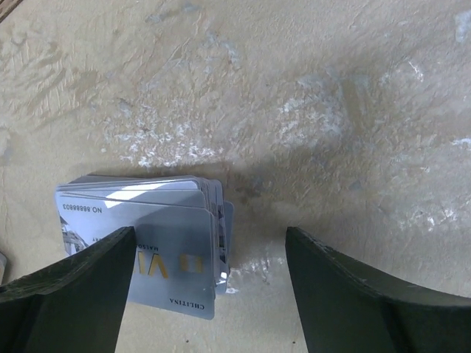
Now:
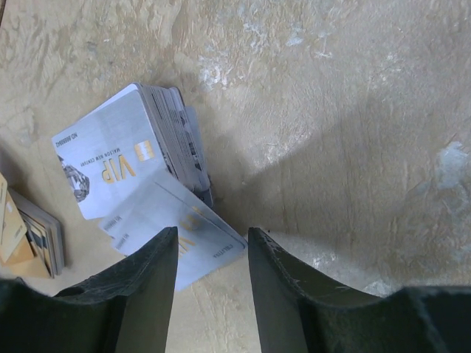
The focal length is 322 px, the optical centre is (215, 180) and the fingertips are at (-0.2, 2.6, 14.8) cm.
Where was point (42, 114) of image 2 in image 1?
[23, 143]
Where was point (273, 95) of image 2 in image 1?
[320, 223]
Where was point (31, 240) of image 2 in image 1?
out of view
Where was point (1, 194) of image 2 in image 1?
out of view
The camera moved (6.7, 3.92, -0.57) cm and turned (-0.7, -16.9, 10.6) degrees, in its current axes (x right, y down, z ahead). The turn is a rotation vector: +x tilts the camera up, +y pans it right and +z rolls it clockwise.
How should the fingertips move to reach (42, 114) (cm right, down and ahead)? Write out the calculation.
In image 1: (23, 143)
Lens distortion: small
With the camera's turn undone = (23, 143) rotated by (0.7, 16.9, -10.6) degrees = (131, 167)
Disparity in x = 131 - 42 = 89 px
Pixels from centre = 131 - 215 = -84 px
Depth = (focal length * move right - pixels from centre * move ahead) / disparity = (322 * 6.7 - (-84) * (-0.57)) / 89 = (2157.4 - 47.88) / 89 = 2109.52 / 89 = 23.7 cm
Right of the camera ≈ -12.9 cm
Down from the camera ≈ -4.9 cm
Offset = (right, down, depth) - fingertips = (-12.9, -4.9, 23.7) - (-0.2, 2.6, 14.8) = (-12.7, -7.5, 8.9) cm
Would closing now pinch that exact spot? no
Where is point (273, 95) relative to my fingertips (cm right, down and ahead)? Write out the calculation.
In image 1: (320, 223)
Lens distortion: small
With the camera's turn undone = (320, 223) rotated by (0.7, 16.9, -10.6) degrees = (447, 193)
Disparity in x = 447 - 273 = 174 px
Pixels from centre = 447 - 215 = 232 px
Depth = (focal length * move right - pixels from centre * move ahead) / disparity = (322 * 6.7 - 232 * (-0.57)) / 174 = (2157.4 - (-132.24)) / 174 = 2289.64 / 174 = 13.2 cm
Right of the camera = (x - centre x) * depth / focal length = (273 - 215) * 13.2 / 322 = 2.4 cm
Down from the camera = (y - centre y) * depth / focal length = (95 - 180) * 13.2 / 322 = -3.5 cm
Offset = (right, down, depth) - fingertips = (2.4, -3.5, 13.2) - (-0.2, 2.6, 14.8) = (2.6, -6.1, -1.6) cm
Would closing now pinch that exact spot? no
